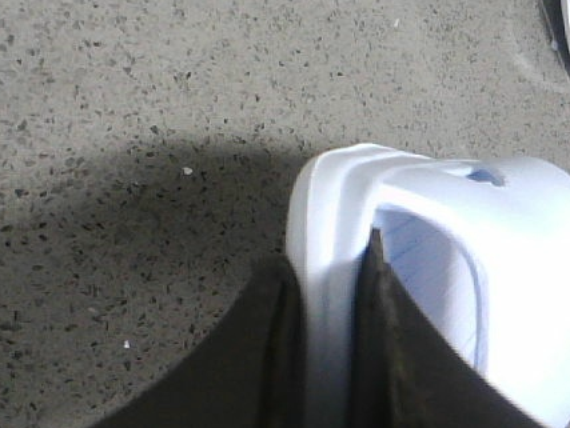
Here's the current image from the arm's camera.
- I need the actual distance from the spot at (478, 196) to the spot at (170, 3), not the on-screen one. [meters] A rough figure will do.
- Approximately 0.14 m.
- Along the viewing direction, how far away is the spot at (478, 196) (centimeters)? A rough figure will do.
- Approximately 17 cm.
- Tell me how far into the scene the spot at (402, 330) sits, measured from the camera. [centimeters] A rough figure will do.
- Approximately 9 cm.
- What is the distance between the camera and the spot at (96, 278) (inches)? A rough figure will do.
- Approximately 8 in.
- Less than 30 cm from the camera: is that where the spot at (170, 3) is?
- Yes.
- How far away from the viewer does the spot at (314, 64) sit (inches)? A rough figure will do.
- Approximately 11 in.
